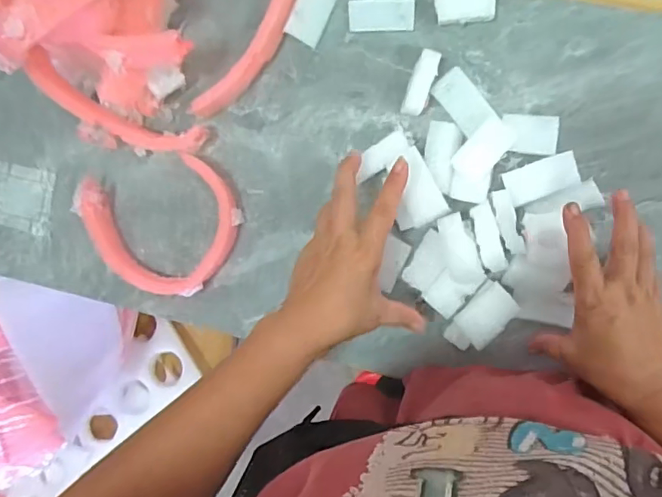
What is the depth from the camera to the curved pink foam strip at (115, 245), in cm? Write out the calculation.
Opposite edges: (79, 216), (242, 216)
Real size across the view ≈ 14.6 cm
Apparent size = 242 − 79 = 163 px
Focal length ≈ 520 px
Depth = focal length × real size / apparent size = 520 × 14.6 / 163 = 46.6 cm
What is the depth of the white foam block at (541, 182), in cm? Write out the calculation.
Opposite edges: (508, 192), (576, 164)
Real size across the view ≈ 6.1 cm
Apparent size = √((576 − 508)² + (192 − 164)²) = 74 px
Depth = focal length × real size / apparent size = 520 × 6.1 / 74 = 42.9 cm
